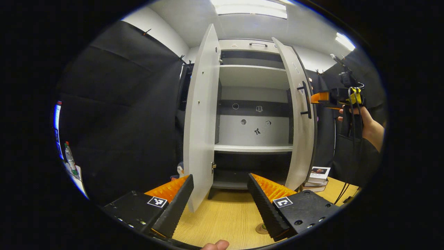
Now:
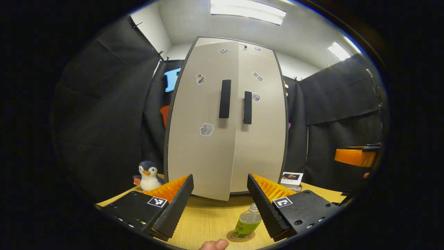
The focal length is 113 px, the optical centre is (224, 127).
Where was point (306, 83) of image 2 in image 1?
[327, 75]
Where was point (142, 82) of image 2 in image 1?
[167, 87]
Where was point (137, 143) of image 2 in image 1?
[171, 145]
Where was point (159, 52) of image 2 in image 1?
[180, 57]
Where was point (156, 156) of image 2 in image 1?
hidden
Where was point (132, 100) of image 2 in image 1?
[160, 105]
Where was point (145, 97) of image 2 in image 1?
[174, 101]
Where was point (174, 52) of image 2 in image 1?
[193, 54]
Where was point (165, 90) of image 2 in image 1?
hidden
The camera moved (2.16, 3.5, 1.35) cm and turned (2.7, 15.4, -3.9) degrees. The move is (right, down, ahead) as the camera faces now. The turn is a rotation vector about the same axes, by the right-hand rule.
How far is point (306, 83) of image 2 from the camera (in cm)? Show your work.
Same point in image 1: (327, 75)
Lens distortion: too large to triangulate
Depth ≈ 94.3 cm
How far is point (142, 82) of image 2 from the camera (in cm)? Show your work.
Same point in image 1: (167, 87)
Lens distortion: too large to triangulate
Depth ≈ 86.2 cm
